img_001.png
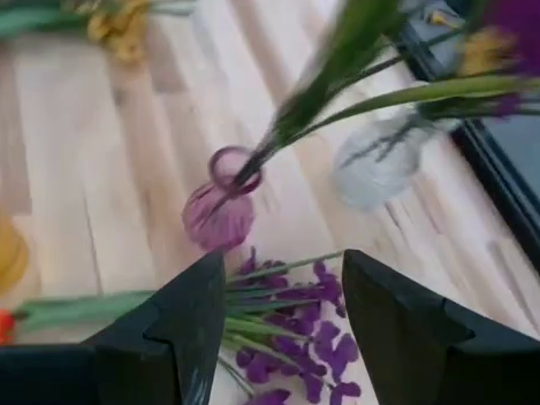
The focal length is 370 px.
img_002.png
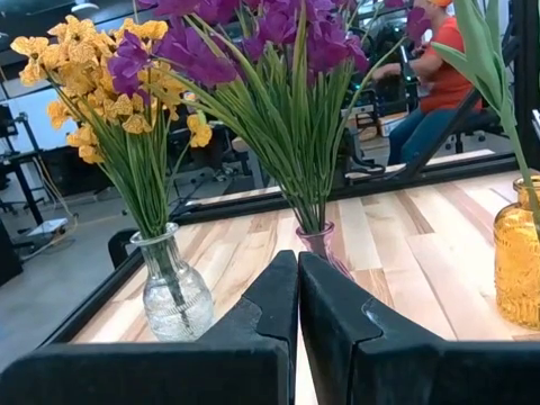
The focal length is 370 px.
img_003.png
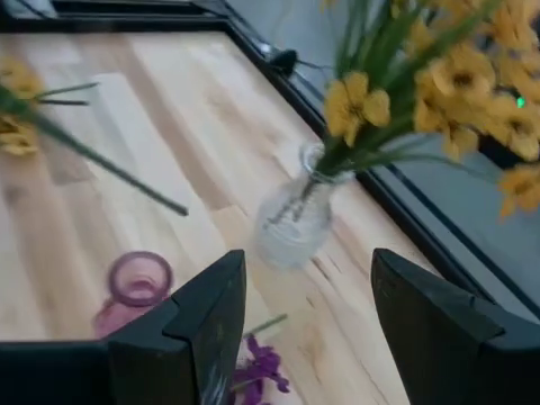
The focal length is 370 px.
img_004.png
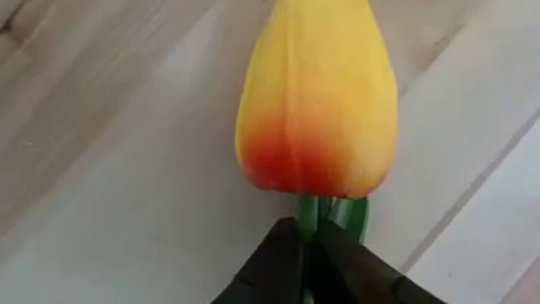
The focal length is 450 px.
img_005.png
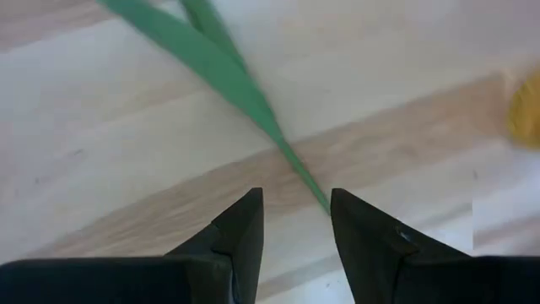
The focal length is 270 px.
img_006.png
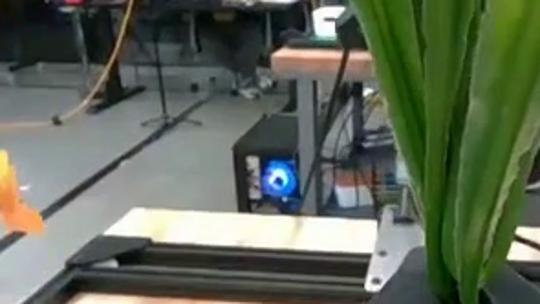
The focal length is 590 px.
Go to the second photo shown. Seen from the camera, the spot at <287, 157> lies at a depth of 319 millimeters.
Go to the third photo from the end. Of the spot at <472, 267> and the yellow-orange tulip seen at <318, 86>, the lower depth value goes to the yellow-orange tulip seen at <318, 86>.
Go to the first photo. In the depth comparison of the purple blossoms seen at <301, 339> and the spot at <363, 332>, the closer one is the spot at <363, 332>.
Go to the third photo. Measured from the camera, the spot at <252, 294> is 361 millimeters away.
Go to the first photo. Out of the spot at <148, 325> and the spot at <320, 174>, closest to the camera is the spot at <148, 325>.
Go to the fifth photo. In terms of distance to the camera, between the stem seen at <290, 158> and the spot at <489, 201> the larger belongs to the spot at <489, 201>.
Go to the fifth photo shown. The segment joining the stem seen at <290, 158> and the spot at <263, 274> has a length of 89 millimeters.
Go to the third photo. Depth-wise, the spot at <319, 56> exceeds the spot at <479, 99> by 2735 millimeters.
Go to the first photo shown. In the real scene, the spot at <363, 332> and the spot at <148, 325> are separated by 53 millimeters, point to point.
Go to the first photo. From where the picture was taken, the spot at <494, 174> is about 470 millimeters away.
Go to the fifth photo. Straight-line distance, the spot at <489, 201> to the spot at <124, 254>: 264 millimeters.
